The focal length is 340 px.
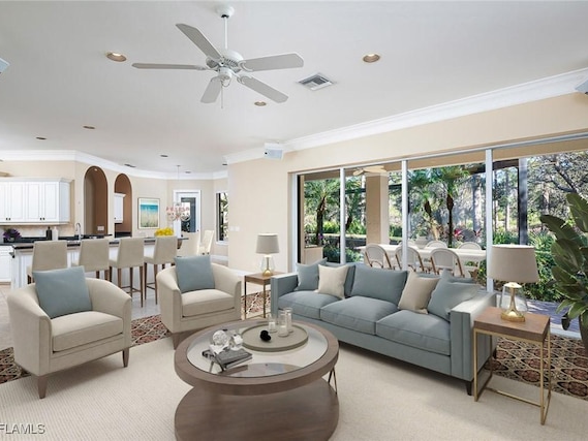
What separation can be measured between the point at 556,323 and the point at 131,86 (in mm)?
5999

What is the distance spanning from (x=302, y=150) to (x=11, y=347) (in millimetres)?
5204

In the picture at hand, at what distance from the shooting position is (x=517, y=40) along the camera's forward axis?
2.94 metres

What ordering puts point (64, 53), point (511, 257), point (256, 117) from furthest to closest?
point (256, 117)
point (64, 53)
point (511, 257)

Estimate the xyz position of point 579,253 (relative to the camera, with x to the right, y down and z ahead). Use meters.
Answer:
(2.81, 0.33, 3.22)

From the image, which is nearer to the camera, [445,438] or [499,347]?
[445,438]

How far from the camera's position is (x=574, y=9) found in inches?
98.4

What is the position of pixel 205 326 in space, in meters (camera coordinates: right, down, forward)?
(-1.05, 1.26, 4.02)

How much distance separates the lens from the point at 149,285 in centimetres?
700

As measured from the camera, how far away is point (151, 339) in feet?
13.5

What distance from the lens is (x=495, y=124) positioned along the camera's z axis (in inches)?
166

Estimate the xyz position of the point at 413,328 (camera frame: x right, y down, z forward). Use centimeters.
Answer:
(111, 100, 307)

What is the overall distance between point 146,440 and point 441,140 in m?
4.70

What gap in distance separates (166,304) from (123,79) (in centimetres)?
260

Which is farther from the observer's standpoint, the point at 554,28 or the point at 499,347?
the point at 499,347

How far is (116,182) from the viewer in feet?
35.7

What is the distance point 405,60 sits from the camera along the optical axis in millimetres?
3313

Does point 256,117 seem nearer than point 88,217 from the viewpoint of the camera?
Yes

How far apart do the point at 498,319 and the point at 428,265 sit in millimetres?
2445

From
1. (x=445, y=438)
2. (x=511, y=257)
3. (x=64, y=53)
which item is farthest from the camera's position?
(x=64, y=53)

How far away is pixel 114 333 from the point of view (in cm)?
327

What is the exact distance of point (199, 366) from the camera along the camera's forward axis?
2.33 meters

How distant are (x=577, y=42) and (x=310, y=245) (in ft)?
16.6
